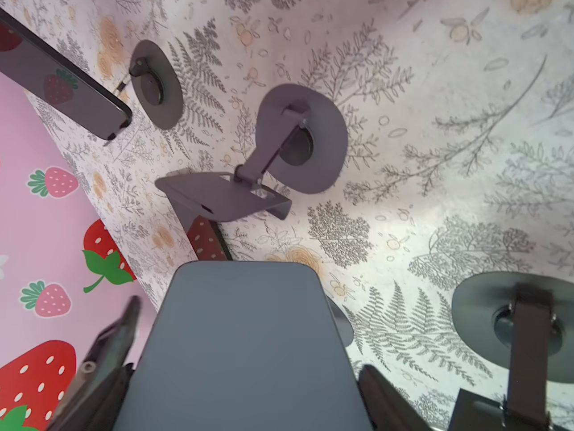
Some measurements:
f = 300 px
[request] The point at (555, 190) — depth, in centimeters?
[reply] about 18.3 cm
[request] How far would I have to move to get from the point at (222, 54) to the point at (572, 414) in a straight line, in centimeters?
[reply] about 35.9 cm
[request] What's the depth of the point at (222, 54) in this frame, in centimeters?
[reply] about 24.9 cm
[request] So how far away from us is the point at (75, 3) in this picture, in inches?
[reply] about 12.6 in
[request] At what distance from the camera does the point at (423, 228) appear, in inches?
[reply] about 9.1 in
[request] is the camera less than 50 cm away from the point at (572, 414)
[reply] yep
